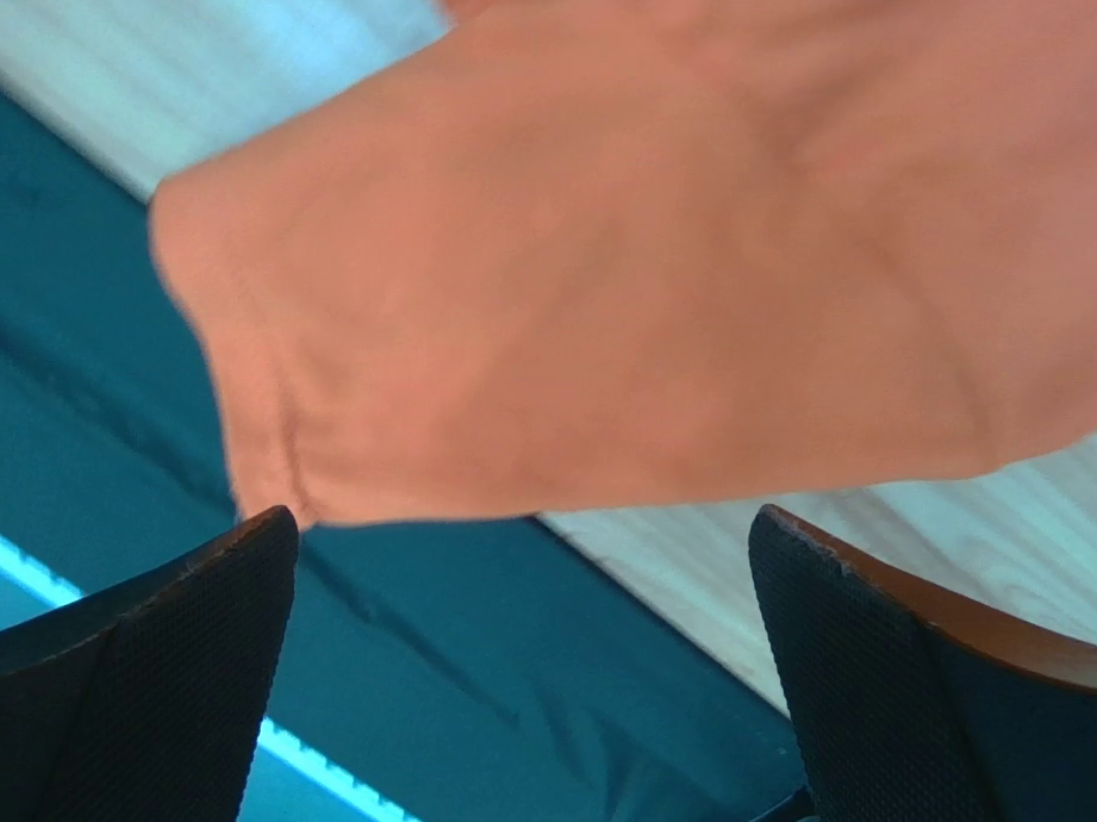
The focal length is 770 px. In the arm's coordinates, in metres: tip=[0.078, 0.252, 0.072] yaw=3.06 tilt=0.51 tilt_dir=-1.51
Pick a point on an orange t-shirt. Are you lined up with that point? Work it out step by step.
Orange t-shirt: at (686, 251)
Spot straight below the gripper: (549, 406)
Error right in the picture ≈ 0.034 m
Error up in the picture ≈ 0.041 m
Picture right, in the arm's axes = (cos(yaw), sin(yaw)) = (cos(3.06), sin(3.06)) = (-0.997, 0.082)
Picture up, in the arm's axes = (-sin(yaw), cos(yaw)) = (-0.082, -0.997)
Move = error right × picture right + error up × picture up = 0.034 × (-0.997, 0.082) + 0.041 × (-0.082, -0.997) = (-0.037, -0.038) m
New position = tip + move = (0.078, 0.252) + (-0.037, -0.038) = (0.041, 0.214) m
Length of the move = √((-0.037)² + (-0.038)²) = 0.053 m
Lined up (within 0.02 m)? 0.053 ≥ 0.02, so no
